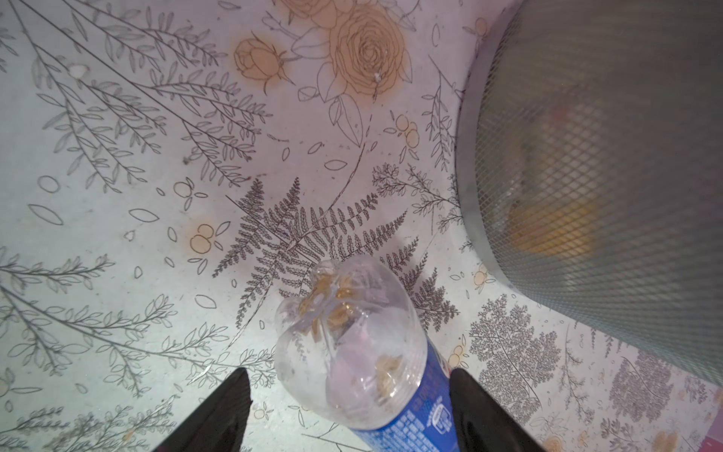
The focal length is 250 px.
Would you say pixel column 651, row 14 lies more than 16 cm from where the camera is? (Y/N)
N
